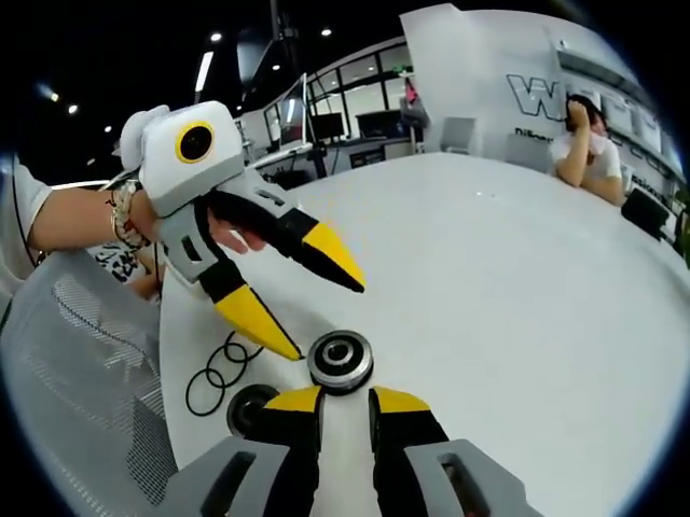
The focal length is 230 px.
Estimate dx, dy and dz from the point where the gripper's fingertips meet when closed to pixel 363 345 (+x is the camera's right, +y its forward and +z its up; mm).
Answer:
(6, 14, 17)

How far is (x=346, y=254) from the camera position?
13.9 cm

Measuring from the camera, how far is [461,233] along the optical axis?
273 millimetres

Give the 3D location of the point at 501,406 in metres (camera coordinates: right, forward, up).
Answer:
(0.097, 0.100, -0.082)

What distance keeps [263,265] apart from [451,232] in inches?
9.92

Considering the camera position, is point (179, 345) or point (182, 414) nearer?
point (182, 414)

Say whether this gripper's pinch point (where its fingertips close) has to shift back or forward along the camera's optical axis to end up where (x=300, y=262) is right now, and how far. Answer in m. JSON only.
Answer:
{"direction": "forward", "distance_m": 0.022}

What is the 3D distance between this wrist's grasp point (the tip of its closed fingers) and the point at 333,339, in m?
0.032

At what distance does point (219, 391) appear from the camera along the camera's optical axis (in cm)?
14.0

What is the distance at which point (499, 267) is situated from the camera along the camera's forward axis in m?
0.207

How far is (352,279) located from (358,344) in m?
0.042

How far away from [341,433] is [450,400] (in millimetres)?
69

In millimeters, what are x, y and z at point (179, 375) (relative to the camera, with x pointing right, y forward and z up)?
(-153, 152, -92)

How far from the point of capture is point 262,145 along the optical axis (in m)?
4.449

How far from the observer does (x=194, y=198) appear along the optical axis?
0.124 m

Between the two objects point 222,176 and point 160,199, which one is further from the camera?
point 222,176

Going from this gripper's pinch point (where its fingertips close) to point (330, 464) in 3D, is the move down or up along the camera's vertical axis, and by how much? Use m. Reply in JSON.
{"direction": "down", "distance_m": 0.044}

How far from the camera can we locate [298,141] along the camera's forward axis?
61.4 centimetres

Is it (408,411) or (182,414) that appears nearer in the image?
(408,411)

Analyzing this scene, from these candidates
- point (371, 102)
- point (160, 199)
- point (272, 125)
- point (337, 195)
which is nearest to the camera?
point (160, 199)

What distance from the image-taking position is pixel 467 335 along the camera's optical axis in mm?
151

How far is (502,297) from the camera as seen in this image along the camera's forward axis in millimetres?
172

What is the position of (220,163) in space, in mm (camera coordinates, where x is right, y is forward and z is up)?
(-85, 122, 75)

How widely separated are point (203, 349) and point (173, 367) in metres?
0.041

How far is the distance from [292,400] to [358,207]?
1.173ft

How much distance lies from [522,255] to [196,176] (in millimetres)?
326

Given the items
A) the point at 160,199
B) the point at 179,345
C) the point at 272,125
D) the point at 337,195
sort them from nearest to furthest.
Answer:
the point at 160,199, the point at 179,345, the point at 337,195, the point at 272,125
